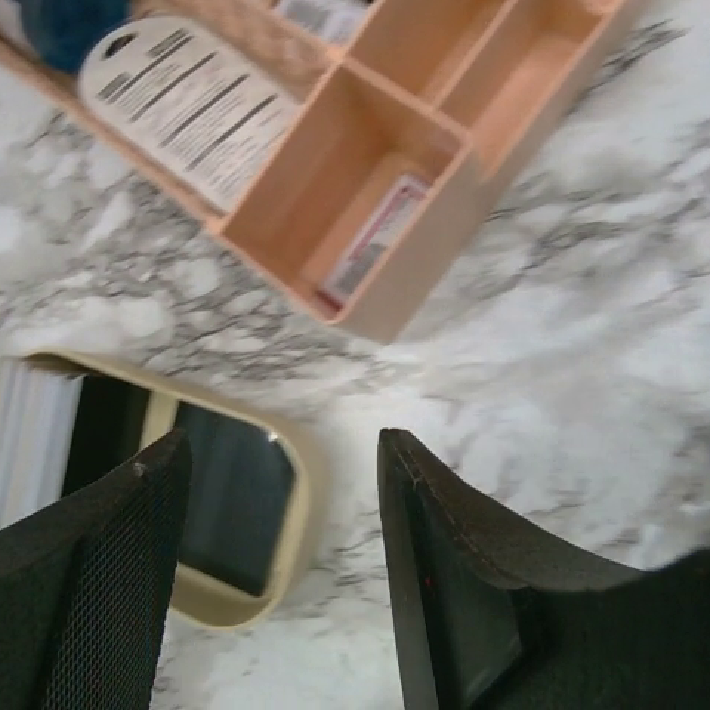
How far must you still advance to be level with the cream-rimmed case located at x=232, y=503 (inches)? 3.0 in
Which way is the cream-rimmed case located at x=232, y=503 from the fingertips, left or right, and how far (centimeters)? 3.5 cm to the left
